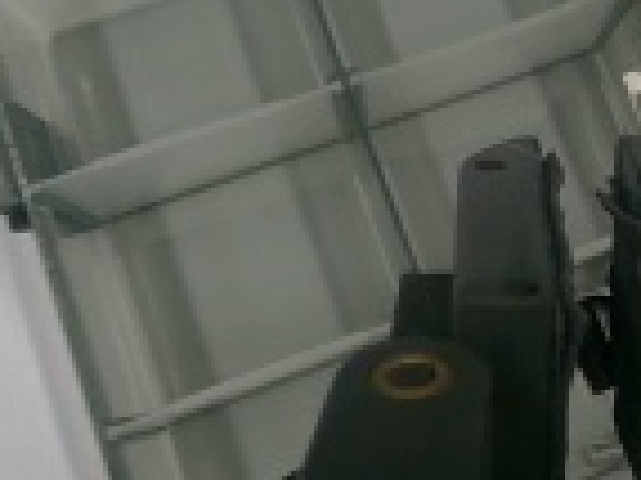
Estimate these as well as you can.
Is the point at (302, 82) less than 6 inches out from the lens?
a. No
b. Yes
a. No
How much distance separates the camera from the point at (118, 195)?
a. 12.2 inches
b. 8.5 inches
b. 8.5 inches
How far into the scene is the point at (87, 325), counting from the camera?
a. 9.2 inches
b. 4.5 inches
a. 9.2 inches
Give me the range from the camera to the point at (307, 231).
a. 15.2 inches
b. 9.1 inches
b. 9.1 inches
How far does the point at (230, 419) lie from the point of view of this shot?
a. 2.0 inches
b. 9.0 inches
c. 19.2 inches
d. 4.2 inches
b. 9.0 inches
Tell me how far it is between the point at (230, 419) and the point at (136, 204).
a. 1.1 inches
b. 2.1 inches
b. 2.1 inches
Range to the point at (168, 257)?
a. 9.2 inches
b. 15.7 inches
a. 9.2 inches
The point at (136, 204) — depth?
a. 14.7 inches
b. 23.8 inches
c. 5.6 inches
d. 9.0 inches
d. 9.0 inches
